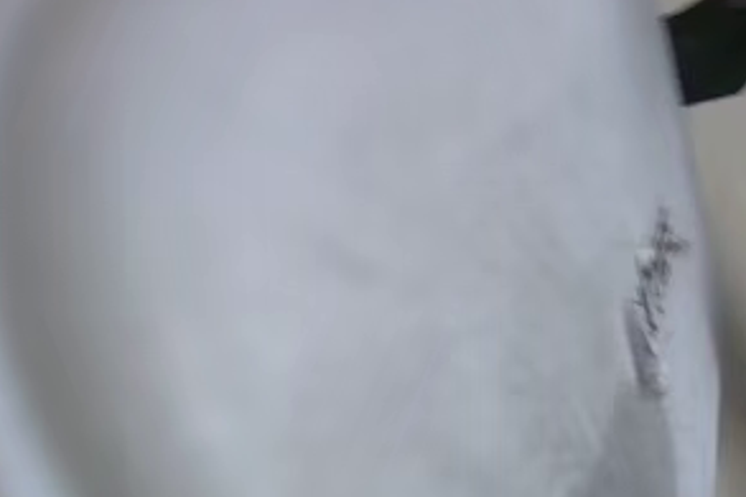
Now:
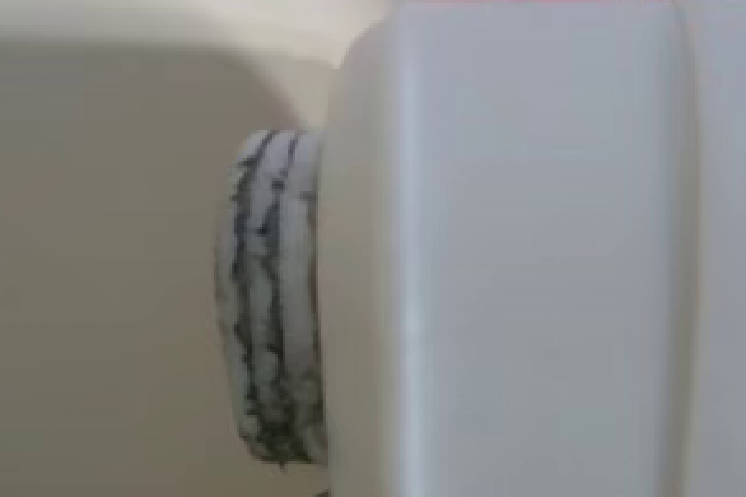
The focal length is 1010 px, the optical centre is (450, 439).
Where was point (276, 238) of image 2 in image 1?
moved
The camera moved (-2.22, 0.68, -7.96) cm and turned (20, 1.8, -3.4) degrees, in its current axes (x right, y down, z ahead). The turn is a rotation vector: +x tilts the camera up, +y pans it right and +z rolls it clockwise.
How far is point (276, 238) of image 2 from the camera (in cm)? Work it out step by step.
Same point in image 1: it moved, so can't triangulate
Depth ~ 6.3 cm
